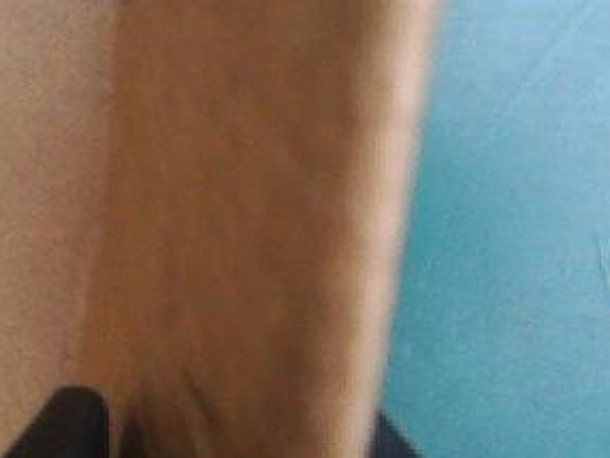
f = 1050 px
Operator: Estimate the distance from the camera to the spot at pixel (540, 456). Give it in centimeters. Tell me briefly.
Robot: 18.2 cm or so.
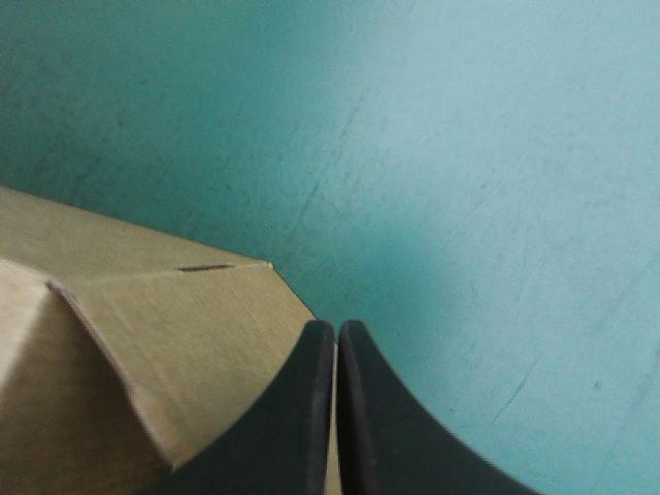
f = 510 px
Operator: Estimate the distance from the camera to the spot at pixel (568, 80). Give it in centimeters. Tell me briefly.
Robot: 26.0 cm or so.
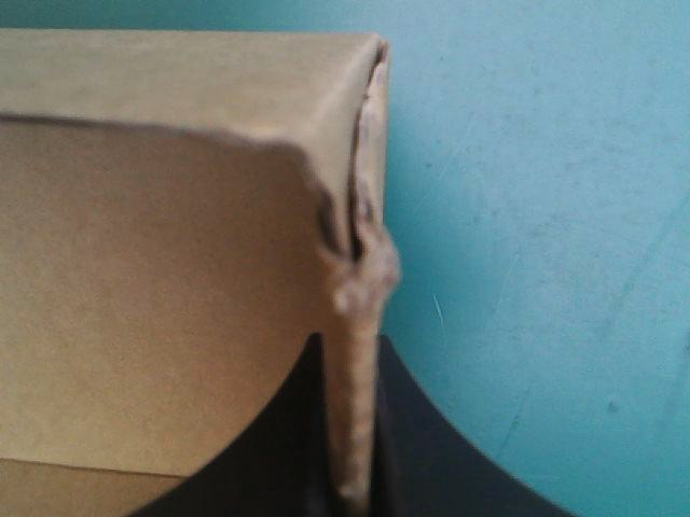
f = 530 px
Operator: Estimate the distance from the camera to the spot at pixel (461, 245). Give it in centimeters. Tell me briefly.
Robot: 20.1 cm or so.
